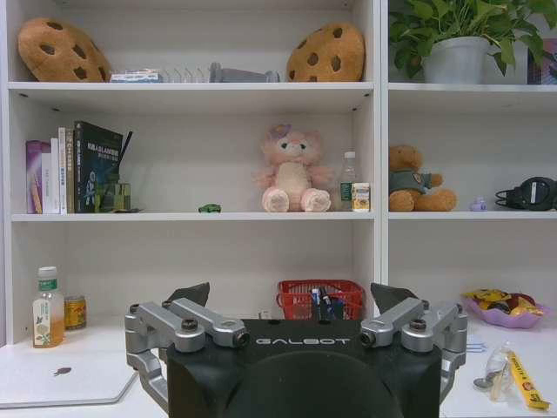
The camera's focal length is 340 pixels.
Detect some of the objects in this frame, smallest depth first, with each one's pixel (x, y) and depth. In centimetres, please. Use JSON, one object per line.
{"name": "yellow snack packet", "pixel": [522, 380], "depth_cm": 68.7}
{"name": "plastic tea bottle", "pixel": [48, 306], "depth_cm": 86.3}
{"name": "cookie pillow", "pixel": [53, 50], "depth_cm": 90.3}
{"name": "potted green plant", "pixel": [451, 40], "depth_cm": 91.1}
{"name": "book", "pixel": [62, 133], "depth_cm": 93.0}
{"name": "book", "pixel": [54, 173], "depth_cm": 93.5}
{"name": "book", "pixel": [70, 171], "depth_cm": 93.5}
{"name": "book", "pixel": [33, 148], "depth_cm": 93.8}
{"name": "book", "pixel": [46, 159], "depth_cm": 93.8}
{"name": "black headphones", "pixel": [539, 193], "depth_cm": 95.7}
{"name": "red plastic basket", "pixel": [293, 296], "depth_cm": 95.7}
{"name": "cookie pillow", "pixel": [334, 52], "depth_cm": 97.0}
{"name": "purple bowl", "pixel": [495, 316], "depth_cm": 99.2}
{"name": "book", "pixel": [97, 149], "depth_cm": 100.4}
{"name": "pink plush toy", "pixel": [293, 158], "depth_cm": 101.1}
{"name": "brown teddy bear", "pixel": [407, 186], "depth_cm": 101.2}
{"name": "plastic tea bottle", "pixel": [348, 175], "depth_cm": 101.5}
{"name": "yellow snack packet", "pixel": [522, 303], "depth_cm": 102.8}
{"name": "yellow snack packet", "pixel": [486, 295], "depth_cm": 106.3}

